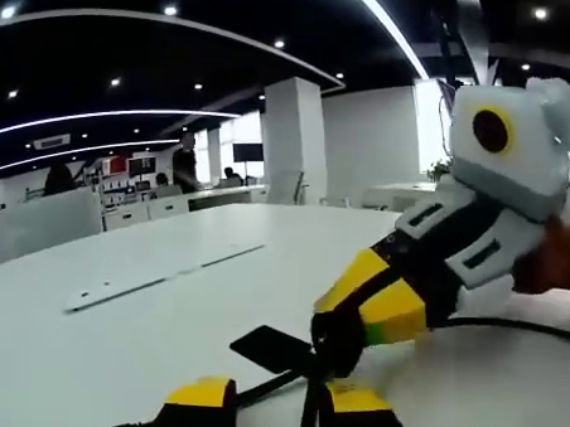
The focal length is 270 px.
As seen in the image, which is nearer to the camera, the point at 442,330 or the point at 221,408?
the point at 221,408

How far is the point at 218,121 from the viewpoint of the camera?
5651mm

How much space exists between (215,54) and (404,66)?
2959 mm

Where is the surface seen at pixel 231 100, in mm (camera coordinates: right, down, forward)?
(-1093, -2449, 5241)

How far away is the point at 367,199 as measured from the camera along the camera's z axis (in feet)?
8.604

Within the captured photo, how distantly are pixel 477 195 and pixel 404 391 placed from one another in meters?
0.121

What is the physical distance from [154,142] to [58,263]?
20.496ft

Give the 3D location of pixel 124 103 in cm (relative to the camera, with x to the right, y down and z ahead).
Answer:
(-301.9, -225.5, 416.0)

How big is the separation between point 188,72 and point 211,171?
2.467 metres

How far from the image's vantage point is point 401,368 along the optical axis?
0.413ft

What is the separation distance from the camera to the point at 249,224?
594 mm

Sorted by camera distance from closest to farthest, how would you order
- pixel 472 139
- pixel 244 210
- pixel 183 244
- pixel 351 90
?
pixel 472 139
pixel 183 244
pixel 244 210
pixel 351 90

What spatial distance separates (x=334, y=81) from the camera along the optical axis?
14.476ft

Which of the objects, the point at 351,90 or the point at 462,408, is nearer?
the point at 462,408

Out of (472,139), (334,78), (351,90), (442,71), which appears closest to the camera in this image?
(472,139)

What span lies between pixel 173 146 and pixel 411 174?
5214mm

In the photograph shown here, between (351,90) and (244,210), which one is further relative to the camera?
(351,90)

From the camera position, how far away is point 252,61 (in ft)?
12.053

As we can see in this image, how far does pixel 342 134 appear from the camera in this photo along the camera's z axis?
5.126 m

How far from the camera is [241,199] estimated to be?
10.154 ft

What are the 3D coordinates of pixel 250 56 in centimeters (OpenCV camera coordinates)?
(-47.8, -240.3, 349.1)

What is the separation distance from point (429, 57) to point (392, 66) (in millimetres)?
806

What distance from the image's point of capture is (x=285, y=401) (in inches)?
4.35
